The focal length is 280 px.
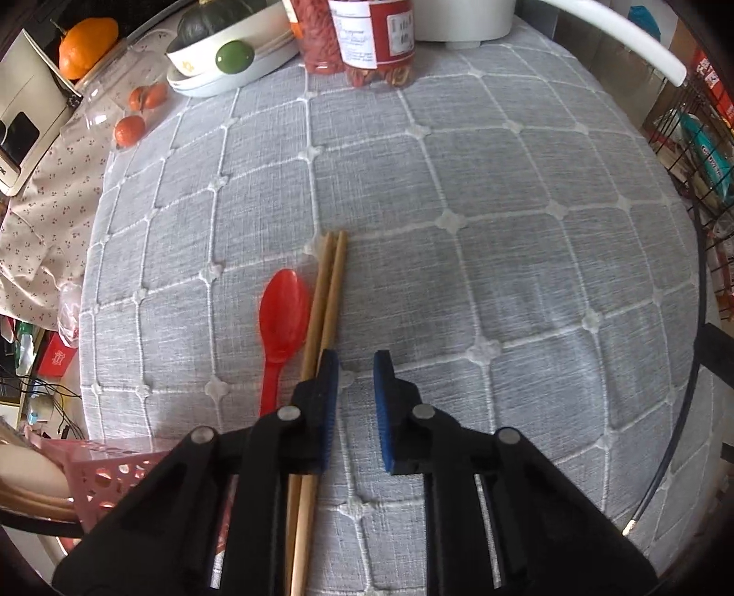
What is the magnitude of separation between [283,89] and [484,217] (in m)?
0.200

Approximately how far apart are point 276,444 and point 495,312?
0.112 m

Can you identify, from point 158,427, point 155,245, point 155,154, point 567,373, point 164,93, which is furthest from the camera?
point 164,93

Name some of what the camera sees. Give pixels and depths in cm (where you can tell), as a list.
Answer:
- red plastic spoon [282,316]: 13.8 cm
- grey checked tablecloth [504,229]: 13.6 cm
- pink perforated basket [106,477]
- squash [220,55]

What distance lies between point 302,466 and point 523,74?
31.3cm

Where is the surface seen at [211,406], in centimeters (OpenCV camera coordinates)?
(-8.2, 6.7, 13.6)

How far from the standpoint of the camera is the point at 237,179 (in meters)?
0.174

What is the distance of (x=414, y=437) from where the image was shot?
73 millimetres

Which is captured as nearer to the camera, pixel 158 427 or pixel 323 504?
pixel 323 504

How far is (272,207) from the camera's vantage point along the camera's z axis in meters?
0.162

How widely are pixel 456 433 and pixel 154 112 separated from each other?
0.426 meters

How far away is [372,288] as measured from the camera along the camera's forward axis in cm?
13.9

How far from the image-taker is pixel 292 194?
0.162 m

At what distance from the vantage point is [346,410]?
125mm

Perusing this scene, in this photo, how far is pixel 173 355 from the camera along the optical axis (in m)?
0.148

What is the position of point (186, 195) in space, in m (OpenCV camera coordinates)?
(-0.128, -0.071, 0.180)

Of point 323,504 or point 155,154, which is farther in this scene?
point 155,154

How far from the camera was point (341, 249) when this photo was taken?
0.472 feet
